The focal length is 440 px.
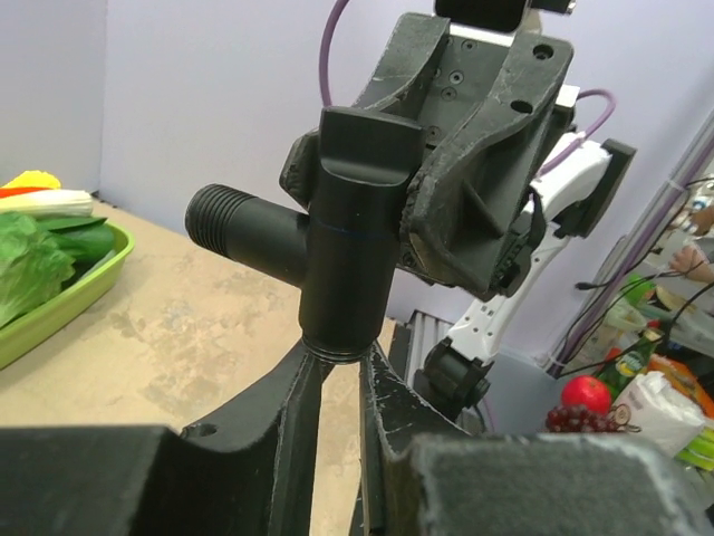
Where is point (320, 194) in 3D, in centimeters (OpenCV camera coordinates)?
(-1.0, -1.7, 9.9)

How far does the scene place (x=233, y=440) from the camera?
6.4cm

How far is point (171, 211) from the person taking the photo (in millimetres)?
936

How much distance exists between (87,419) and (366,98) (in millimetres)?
520

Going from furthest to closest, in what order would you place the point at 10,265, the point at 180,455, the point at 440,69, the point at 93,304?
1. the point at 93,304
2. the point at 10,265
3. the point at 440,69
4. the point at 180,455

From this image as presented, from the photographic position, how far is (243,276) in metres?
0.833

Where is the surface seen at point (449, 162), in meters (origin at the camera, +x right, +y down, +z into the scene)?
(0.021, -0.027, 0.107)

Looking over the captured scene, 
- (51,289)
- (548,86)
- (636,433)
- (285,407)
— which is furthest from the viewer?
(636,433)

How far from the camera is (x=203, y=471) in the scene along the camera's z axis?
44 mm

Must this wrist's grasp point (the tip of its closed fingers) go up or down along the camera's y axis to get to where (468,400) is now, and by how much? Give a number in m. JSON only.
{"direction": "down", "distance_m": 0.149}

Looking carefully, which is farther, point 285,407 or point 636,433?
point 636,433

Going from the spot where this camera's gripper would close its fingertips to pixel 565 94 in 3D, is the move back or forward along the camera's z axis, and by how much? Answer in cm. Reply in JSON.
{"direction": "forward", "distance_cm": 3.4}

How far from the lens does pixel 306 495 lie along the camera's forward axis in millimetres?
110

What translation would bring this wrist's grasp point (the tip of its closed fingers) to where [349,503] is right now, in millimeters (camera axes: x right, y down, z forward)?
(-9, 247, 358)

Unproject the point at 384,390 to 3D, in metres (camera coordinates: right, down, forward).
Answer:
(0.004, 0.026, 0.095)

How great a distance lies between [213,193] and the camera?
0.399 feet

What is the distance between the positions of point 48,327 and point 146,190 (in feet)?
1.515

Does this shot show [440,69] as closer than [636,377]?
Yes

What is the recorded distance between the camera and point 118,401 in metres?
0.518

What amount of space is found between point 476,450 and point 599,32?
0.799 meters

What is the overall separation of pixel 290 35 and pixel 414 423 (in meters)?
0.803

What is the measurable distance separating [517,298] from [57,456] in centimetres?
54.5

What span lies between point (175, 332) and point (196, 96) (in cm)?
45.8

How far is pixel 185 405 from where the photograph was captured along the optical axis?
0.545m

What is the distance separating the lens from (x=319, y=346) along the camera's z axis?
0.387ft

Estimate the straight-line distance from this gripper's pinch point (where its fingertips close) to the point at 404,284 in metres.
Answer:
0.762
